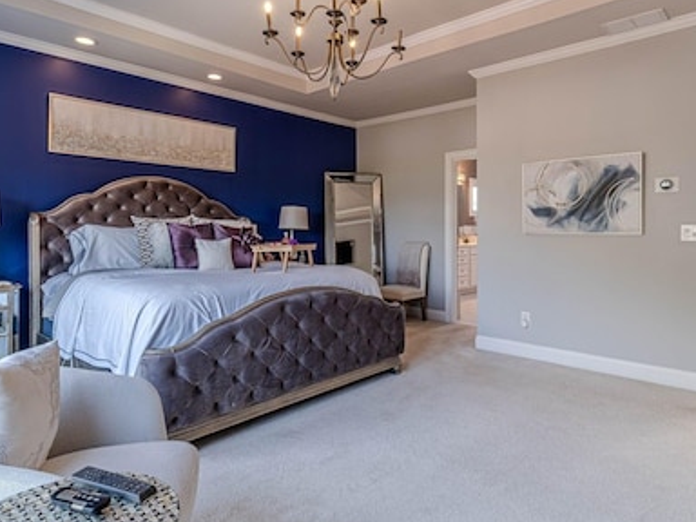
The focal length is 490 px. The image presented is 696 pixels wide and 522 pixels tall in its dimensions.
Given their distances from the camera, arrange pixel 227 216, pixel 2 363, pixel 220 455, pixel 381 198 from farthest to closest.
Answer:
1. pixel 381 198
2. pixel 227 216
3. pixel 220 455
4. pixel 2 363

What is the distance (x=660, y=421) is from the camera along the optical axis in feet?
9.80

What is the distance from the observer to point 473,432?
9.48 ft

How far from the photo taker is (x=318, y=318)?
3356 mm

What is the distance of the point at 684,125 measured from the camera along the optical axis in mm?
3438

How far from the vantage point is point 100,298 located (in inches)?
123

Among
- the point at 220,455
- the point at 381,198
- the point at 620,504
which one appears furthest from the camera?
the point at 381,198

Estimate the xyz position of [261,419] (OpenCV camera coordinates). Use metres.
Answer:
(-0.53, 0.99, 3.16)

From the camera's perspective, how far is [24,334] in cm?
403

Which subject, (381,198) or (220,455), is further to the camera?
(381,198)

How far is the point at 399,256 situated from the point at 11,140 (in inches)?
170

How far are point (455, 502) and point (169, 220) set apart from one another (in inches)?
137

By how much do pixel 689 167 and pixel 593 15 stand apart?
129 cm

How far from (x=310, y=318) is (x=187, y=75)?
2.95m

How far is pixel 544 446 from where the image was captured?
2.69m

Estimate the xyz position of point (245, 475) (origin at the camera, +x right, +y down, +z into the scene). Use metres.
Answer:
(-0.49, 1.03, 2.46)

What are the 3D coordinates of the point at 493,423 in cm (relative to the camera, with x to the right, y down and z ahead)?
(89, 97, 301)

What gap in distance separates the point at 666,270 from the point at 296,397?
2845 millimetres

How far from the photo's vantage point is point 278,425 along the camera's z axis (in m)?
3.07

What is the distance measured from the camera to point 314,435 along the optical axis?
9.51 feet

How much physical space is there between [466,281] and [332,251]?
246cm

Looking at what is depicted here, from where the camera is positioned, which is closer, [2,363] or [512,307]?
[2,363]
